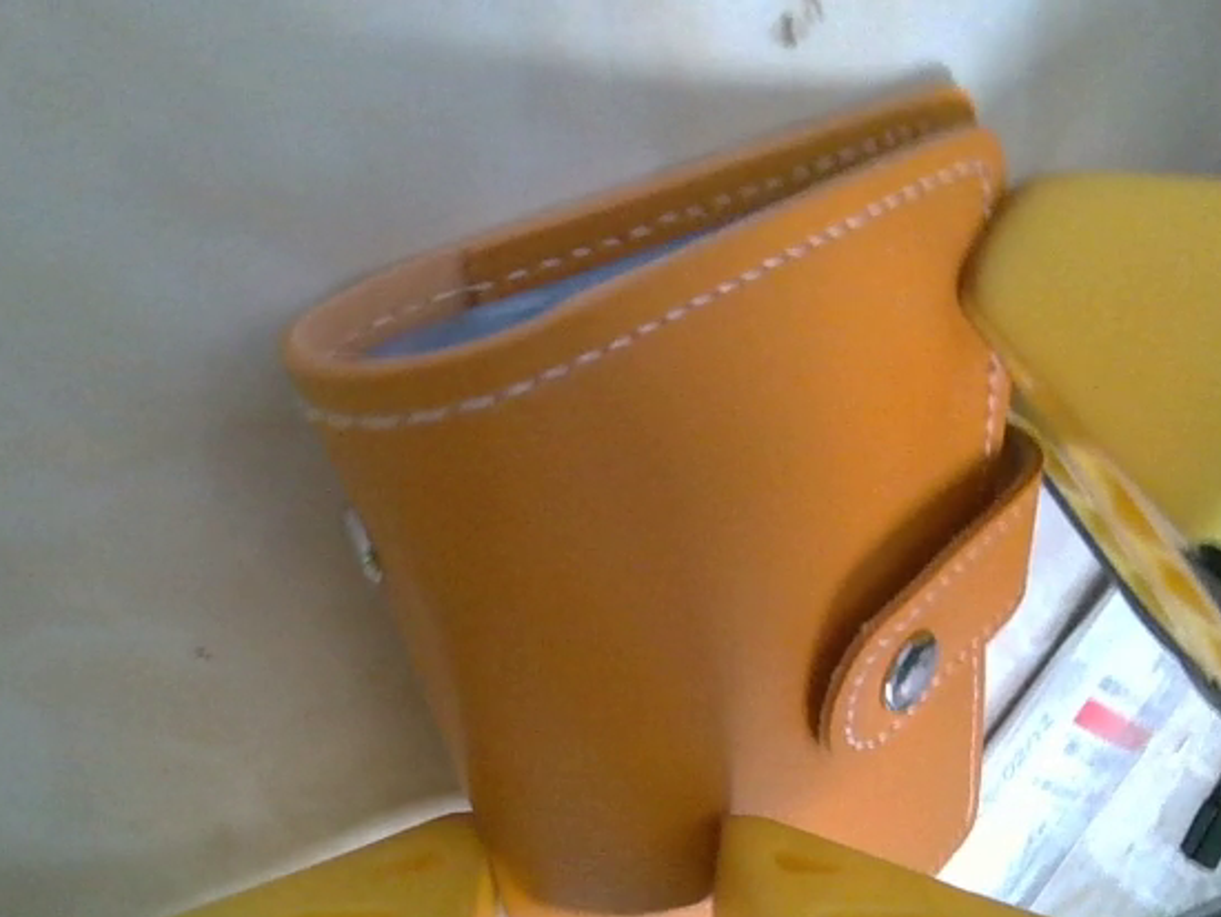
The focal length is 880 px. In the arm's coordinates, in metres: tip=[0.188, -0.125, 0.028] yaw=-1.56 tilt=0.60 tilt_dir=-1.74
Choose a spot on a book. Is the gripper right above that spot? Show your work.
Book: pixel (682, 578)
Spot straight below the gripper: (607, 859)
Offset right in the picture ≈ 0.006 m
Offset up in the picture ≈ 0.036 m
Picture right, in the arm's axes = (cos(yaw), sin(yaw)) = (cos(-1.56), sin(-1.56)) = (0.011, -1.000)
Picture up, in the arm's axes = (-sin(yaw), cos(yaw)) = (1.000, 0.011)
Move = offset right × picture right + offset up × picture up = 0.006 × (0.011, -1.000) + 0.036 × (1.000, 0.011) = (0.036, -0.006) m
Goal = tip + move = (0.188, -0.125) + (0.036, -0.006) = (0.224, -0.131) m
Length of the move = √(0.036² + (-0.006)²) = 0.036 m
Lined up (within 0.02 m)? 0.036 ≥ 0.02, so no
